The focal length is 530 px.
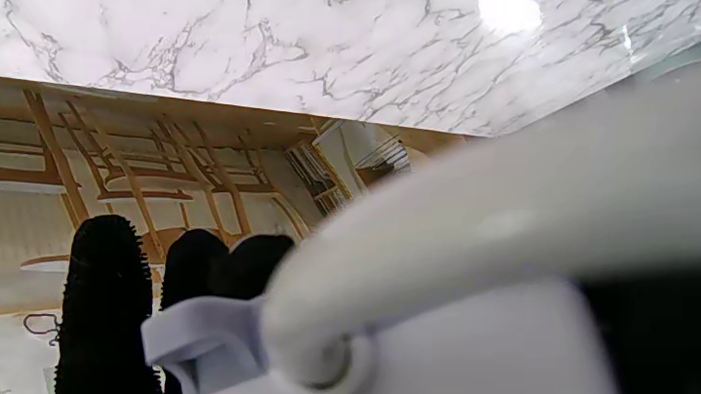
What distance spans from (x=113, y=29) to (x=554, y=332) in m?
0.415

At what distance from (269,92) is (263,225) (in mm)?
347

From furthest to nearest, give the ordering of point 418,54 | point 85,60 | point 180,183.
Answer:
point 180,183 → point 418,54 → point 85,60

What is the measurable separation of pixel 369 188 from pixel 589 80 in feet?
1.679

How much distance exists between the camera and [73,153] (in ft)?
2.308

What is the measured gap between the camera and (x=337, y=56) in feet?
1.755

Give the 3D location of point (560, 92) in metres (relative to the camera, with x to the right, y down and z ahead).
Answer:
(0.268, -0.134, 0.800)

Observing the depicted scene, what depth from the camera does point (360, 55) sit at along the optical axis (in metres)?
0.545

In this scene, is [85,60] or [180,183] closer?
[85,60]

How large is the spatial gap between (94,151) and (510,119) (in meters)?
0.608

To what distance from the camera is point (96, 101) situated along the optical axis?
824mm

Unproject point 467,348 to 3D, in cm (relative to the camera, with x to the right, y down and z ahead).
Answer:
(1.1, 1.5, 5.6)

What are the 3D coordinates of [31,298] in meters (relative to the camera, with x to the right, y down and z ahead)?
(-0.357, 0.113, 0.537)

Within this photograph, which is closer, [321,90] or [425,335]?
[425,335]

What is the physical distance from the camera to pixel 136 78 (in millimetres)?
462

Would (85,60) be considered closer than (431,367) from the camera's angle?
No

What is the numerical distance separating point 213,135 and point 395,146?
1.599 ft

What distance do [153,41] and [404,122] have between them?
1.300 ft

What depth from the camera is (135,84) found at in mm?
467

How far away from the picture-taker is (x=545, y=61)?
69.1 centimetres

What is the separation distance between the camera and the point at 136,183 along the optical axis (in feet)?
2.433

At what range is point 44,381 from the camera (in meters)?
0.498

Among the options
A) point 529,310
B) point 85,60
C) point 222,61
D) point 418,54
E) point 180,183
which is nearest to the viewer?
point 529,310
